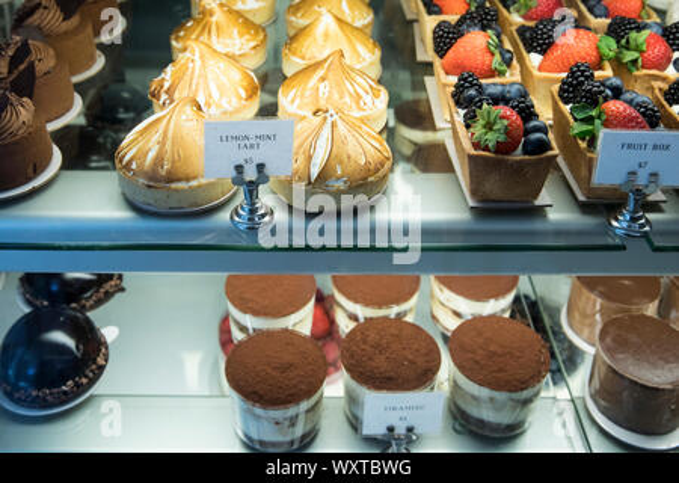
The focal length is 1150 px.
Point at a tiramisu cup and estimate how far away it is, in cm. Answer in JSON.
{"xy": [495, 375], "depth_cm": 89.5}
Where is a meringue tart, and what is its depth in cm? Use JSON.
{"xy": [169, 162], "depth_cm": 76.6}
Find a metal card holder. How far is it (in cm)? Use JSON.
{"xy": [632, 207], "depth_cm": 73.7}
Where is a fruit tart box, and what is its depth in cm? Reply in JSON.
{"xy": [498, 166], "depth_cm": 74.6}
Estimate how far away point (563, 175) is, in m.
0.791
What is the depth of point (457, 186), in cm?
78.6
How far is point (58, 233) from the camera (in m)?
0.735
